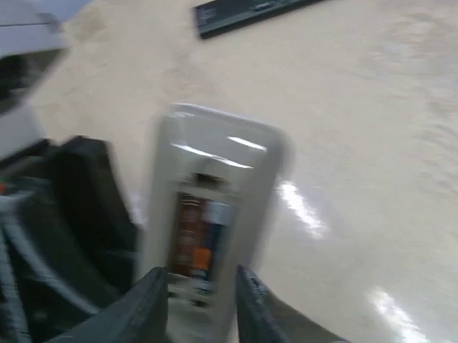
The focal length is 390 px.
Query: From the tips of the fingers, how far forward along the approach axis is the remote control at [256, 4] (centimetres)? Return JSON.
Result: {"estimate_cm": 33.9}
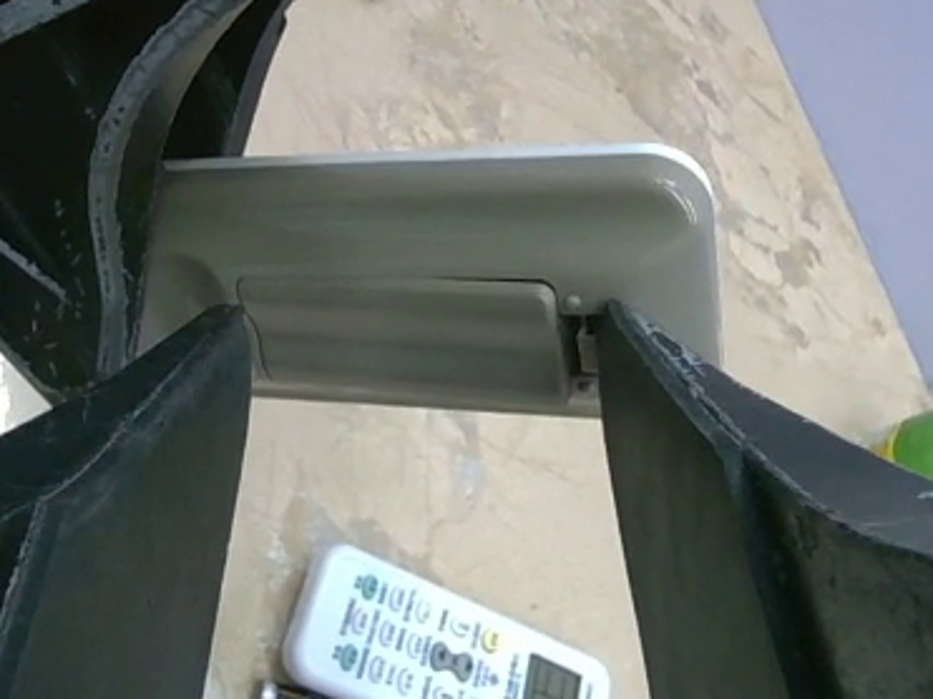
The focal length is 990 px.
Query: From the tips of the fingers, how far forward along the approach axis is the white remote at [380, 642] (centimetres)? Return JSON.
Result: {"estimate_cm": 2.3}
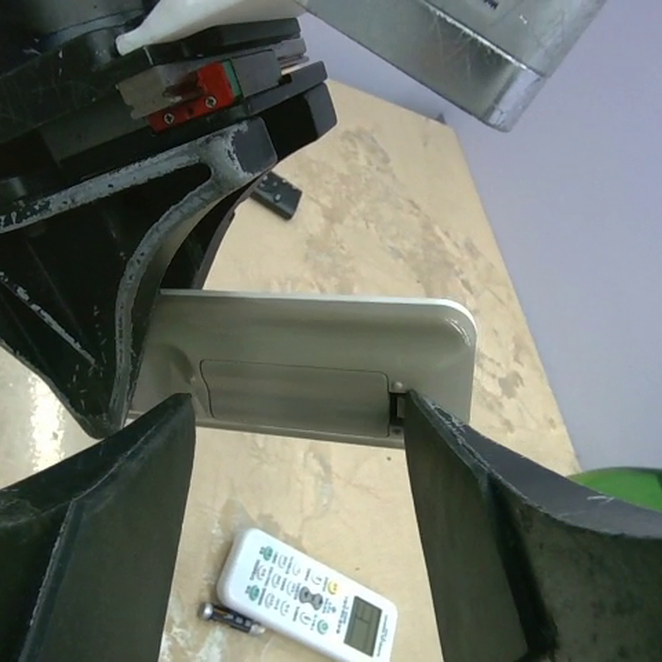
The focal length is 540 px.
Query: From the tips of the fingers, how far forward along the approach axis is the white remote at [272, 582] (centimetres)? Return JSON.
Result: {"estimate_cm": 1.8}
